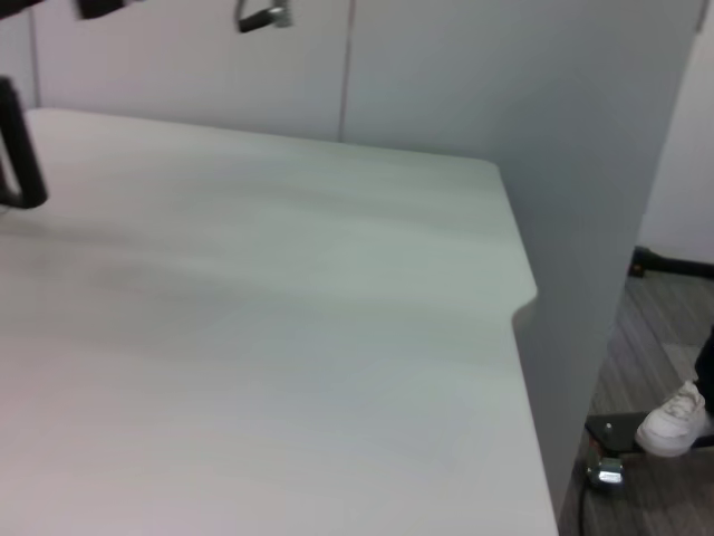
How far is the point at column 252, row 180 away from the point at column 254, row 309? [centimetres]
About 27.8 cm, straight-line.
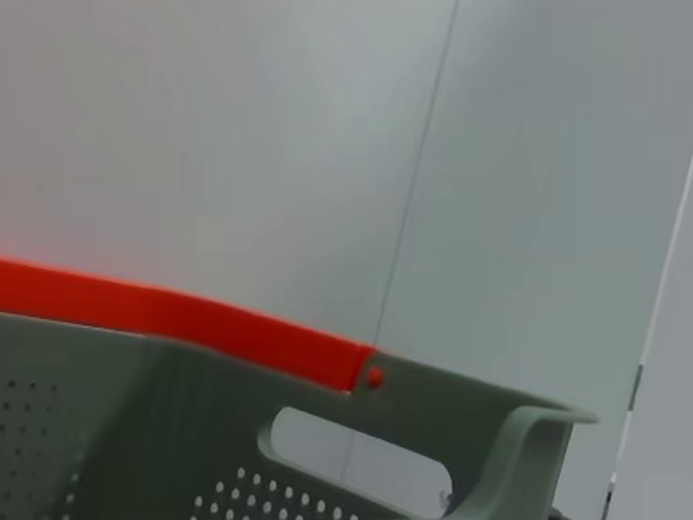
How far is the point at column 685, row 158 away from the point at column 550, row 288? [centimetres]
About 22.3 cm, straight-line.
